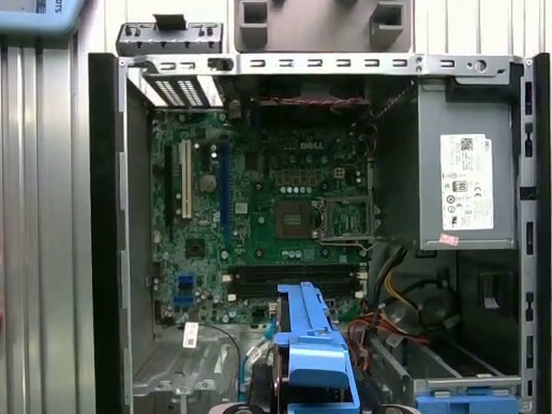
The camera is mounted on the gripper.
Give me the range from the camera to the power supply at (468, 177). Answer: about 34.3 centimetres
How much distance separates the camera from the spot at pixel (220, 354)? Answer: about 42.9 centimetres
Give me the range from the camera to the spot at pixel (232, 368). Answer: about 41.0 centimetres
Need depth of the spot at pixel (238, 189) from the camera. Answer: about 48.2 centimetres
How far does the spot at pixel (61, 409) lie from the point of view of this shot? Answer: about 48.8 centimetres
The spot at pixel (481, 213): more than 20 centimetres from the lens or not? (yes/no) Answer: yes
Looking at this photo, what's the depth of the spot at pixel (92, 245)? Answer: about 32.1 centimetres
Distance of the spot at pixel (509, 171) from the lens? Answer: about 34.2 centimetres
